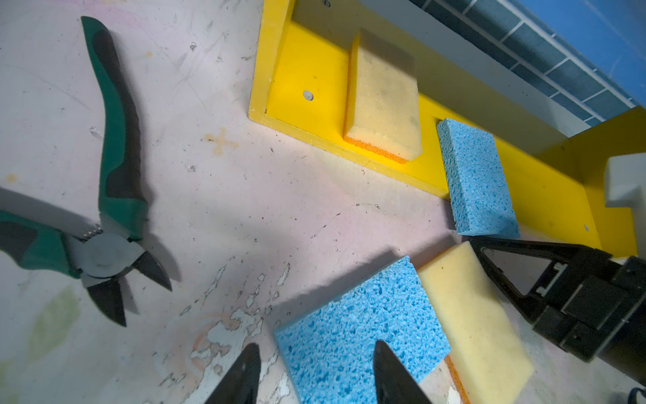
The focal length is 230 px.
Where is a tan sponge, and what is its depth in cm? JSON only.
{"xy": [384, 101], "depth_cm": 20.2}
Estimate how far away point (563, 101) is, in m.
0.482
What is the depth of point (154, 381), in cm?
12.3
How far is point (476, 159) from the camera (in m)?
0.240
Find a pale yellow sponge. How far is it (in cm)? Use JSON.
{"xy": [478, 315], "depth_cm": 19.4}
